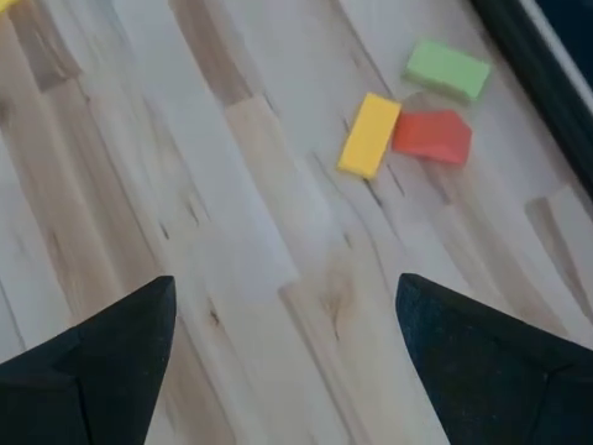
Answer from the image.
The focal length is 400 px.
Would the green block @ (447, 71) appear on the left or right if this photo were shown unmirrored? -> Right
Were the red block @ (431, 136) exchanged with an item placed at the very middle of the picture, in which direction, left or right, would the red block @ (431, 136) be carried? -> Left
